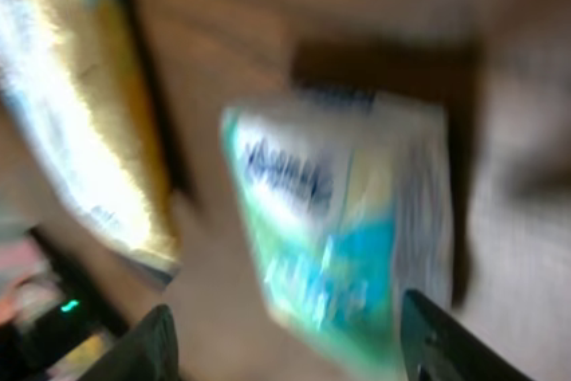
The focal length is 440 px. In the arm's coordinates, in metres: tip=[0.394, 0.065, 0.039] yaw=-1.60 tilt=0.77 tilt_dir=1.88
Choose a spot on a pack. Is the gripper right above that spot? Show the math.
Pack: pixel (341, 236)
Spot straight below the gripper: (323, 287)
Gap right in the picture ≈ 0.000 m
Gap up in the picture ≈ 0.015 m
Picture right, in the arm's axes = (cos(yaw), sin(yaw)) = (cos(-1.60), sin(-1.60)) = (-0.029, -1.000)
Picture up, in the arm's axes = (-sin(yaw), cos(yaw)) = (1.000, -0.029)
Move = gap right * picture right + gap up * picture up = 0.000 * (-0.029, -1.000) + 0.015 * (1.000, -0.029) = (0.015, 0.000) m
New position = tip + move = (0.394, 0.065) + (0.015, 0.000) = (0.409, 0.065) m
Distance to move = sqrt(0.015^2 + 0.000^2) = 0.015 m
Lined up (within 0.02 m)? 0.015 < 0.02, so yes
